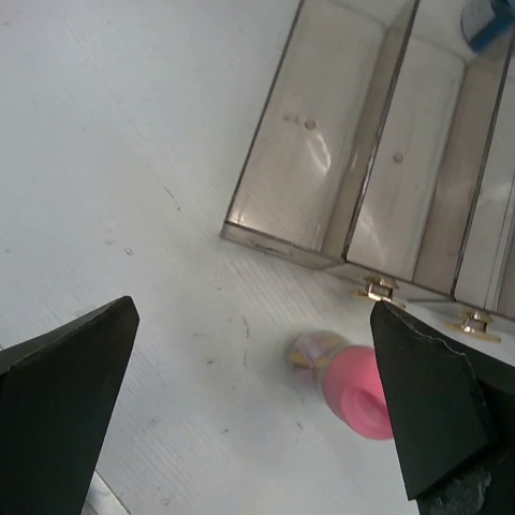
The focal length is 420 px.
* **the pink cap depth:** 195 mm
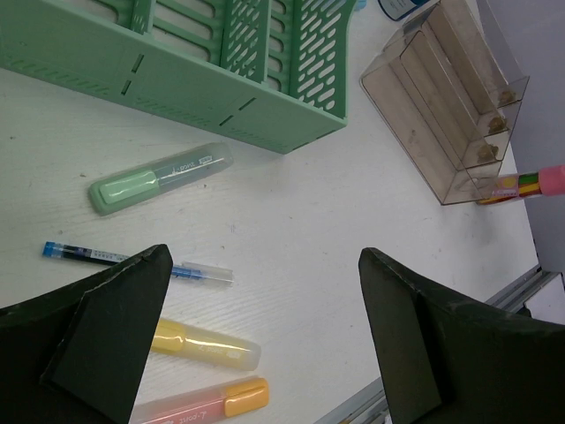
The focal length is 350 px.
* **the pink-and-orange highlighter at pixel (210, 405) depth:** 267 mm
